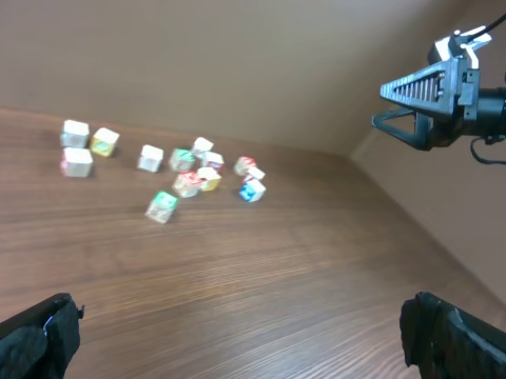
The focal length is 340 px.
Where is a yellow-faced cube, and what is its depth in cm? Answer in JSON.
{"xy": [104, 138], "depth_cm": 53.2}
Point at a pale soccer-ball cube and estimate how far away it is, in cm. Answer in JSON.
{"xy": [77, 157], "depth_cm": 46.6}
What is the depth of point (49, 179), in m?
0.450
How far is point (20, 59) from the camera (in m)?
0.487
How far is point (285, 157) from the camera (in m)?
0.905
